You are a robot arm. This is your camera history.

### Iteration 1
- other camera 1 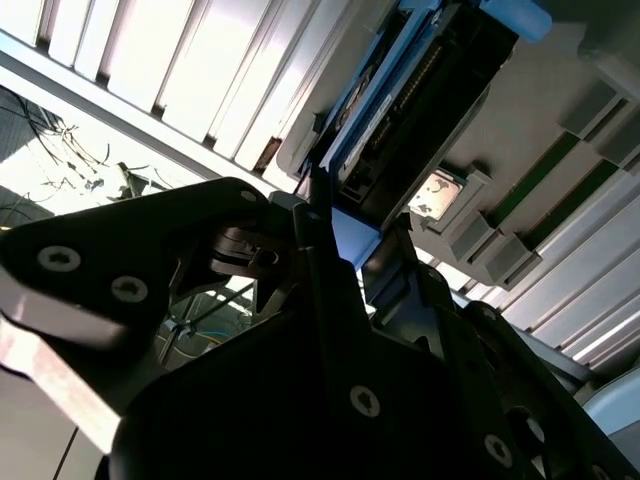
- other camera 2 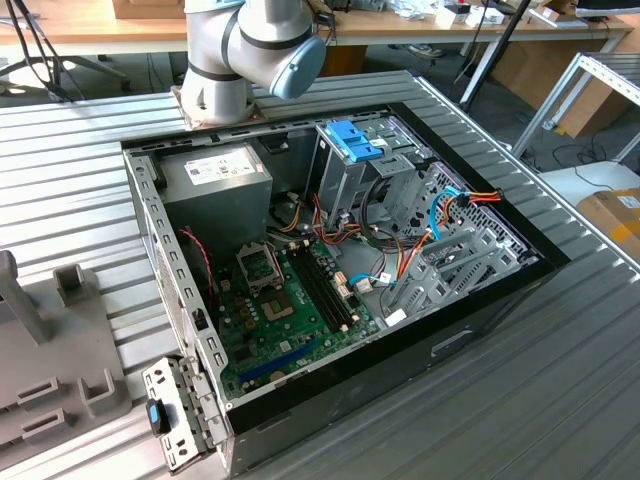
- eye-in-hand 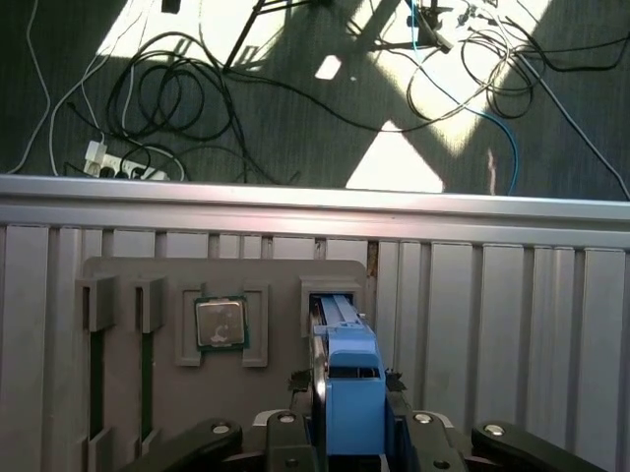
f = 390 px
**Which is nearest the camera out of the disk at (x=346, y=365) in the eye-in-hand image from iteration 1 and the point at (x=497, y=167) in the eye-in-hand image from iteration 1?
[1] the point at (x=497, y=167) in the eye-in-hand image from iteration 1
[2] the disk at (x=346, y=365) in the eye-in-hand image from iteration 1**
2


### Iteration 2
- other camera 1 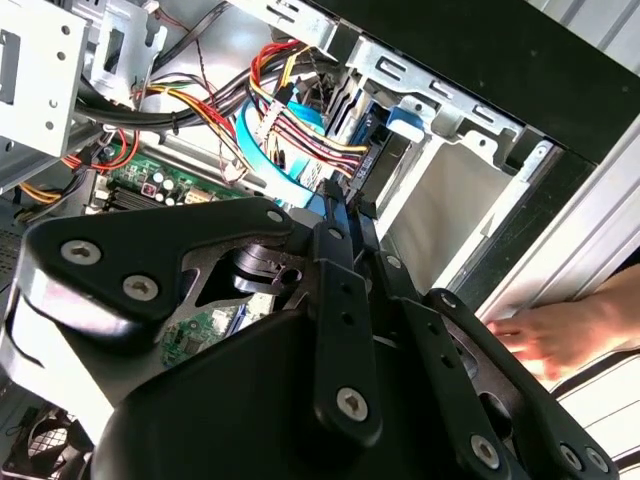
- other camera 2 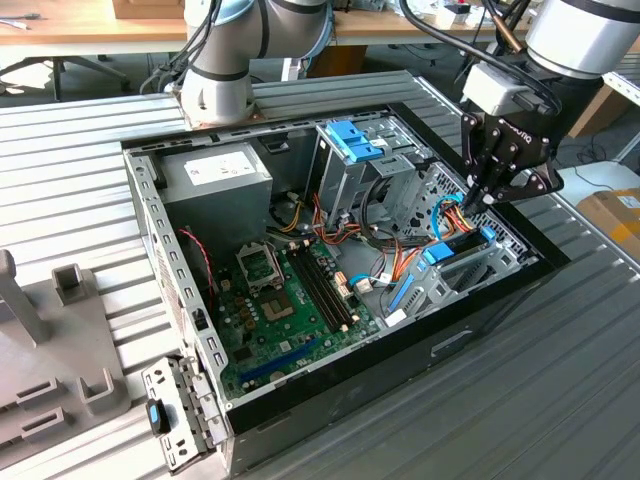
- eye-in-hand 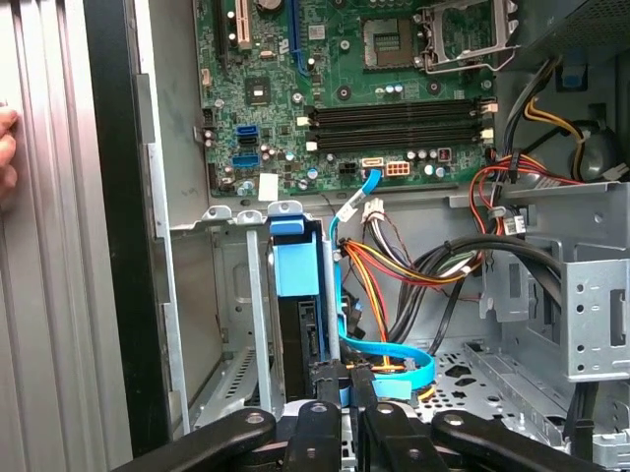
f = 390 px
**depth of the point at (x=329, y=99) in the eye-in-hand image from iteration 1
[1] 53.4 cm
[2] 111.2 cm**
2

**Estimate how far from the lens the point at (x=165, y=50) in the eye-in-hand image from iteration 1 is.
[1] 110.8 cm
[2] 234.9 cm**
1

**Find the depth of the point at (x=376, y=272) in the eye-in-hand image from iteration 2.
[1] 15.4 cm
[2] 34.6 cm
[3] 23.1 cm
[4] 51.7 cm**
2

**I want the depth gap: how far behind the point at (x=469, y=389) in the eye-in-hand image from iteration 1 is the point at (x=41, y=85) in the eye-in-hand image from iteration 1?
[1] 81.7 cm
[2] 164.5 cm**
1

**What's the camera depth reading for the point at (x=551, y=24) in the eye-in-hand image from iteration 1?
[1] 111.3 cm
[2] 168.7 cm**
1

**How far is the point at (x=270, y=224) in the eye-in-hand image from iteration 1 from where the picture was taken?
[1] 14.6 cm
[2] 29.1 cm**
2

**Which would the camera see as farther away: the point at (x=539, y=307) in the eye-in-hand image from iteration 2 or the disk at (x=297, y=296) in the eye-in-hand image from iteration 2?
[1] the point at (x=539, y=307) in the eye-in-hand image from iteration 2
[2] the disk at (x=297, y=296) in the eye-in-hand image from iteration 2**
1

